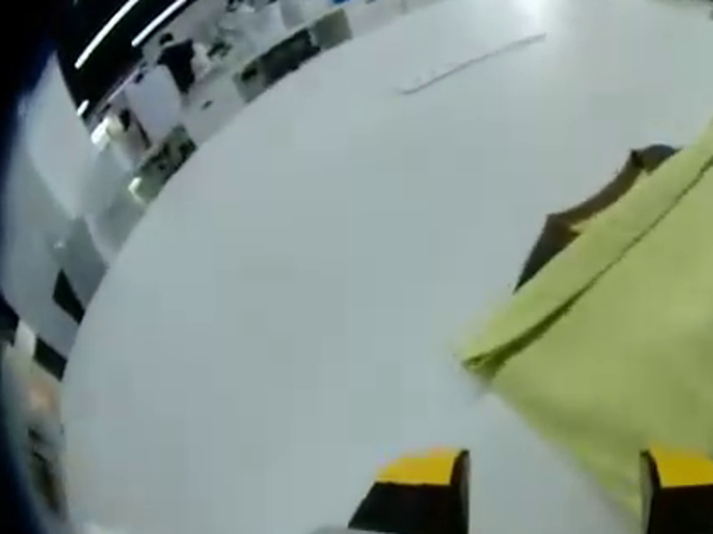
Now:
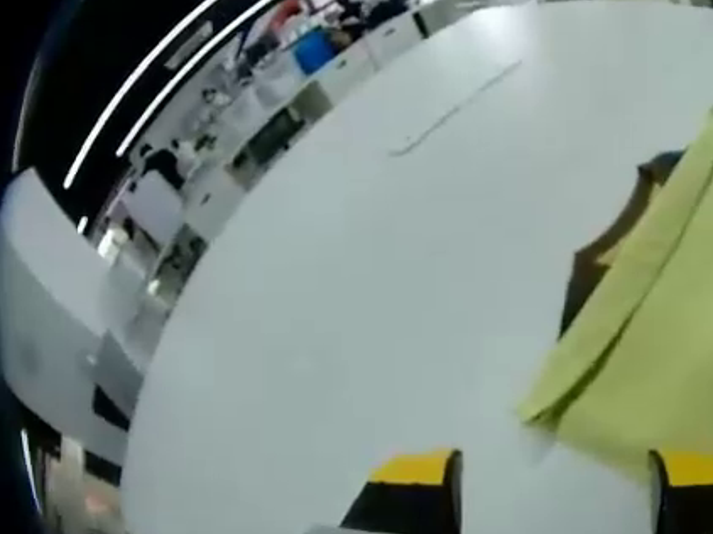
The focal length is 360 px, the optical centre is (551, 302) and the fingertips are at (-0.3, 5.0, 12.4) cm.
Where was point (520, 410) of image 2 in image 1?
[460, 349]
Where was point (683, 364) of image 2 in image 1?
[630, 341]
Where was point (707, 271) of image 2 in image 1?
[672, 261]
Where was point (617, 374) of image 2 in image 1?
[563, 336]
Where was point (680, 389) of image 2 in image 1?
[622, 364]
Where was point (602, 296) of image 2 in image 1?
[564, 261]
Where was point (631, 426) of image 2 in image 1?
[568, 389]
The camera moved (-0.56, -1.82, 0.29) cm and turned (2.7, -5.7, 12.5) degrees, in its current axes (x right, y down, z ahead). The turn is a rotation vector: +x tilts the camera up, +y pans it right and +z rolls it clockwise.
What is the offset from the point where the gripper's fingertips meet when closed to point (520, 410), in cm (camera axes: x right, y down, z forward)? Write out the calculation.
In image 1: (460, 349)
Lens distortion: small
Corrected for the turn = (460, 349) rotated by (-2.7, 5.7, -12.5) degrees = (510, 380)
Shift in y = 380 − 410 = -30 px
Pixels from centre = 380 − 302 = 78 px
Depth = (focal length × move down − pixels from centre × move ahead) / shift = (360 × (-1.82) − 78 × 0.29) / (-30) = (-655.2 − 22.62) / (-30) = -677.82 / (-30) = 22.6 cm
Right of the camera ≈ -2.0 cm
Down from the camera ≈ 7.0 cm
From the fingertips = (right, down, depth) − fingertips = (-2.0, 7.0, 22.6) − (-0.3, 5.0, 12.4) = (-1.7, 2.0, 10.2) cm
Would the fingertips close on that exact spot? no
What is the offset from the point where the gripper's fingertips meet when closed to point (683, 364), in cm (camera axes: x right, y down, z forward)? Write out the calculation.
In image 1: (630, 341)
Lens distortion: too large to triangulate
Depth by eye ≈ 22.1 cm
Right of the camera ≈ 8.6 cm
Down from the camera ≈ 4.0 cm
From the fingertips = (right, down, depth) − fingertips = (8.6, 4.0, 22.1) − (-0.3, 5.0, 12.4) = (8.9, -1.0, 9.7) cm
Would the fingertips close on that exact spot? no
